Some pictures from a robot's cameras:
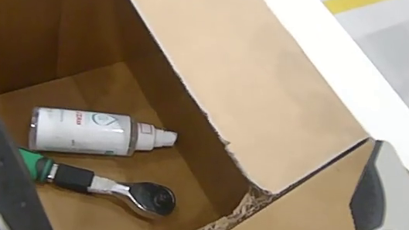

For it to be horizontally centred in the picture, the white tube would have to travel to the right.
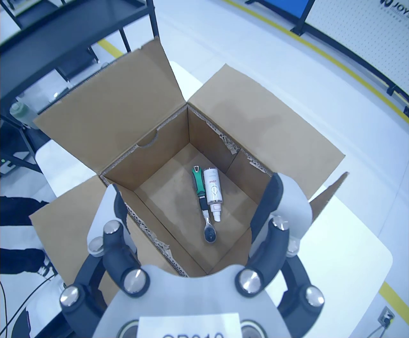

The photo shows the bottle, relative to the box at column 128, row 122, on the right.
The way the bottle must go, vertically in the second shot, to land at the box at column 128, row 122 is up.
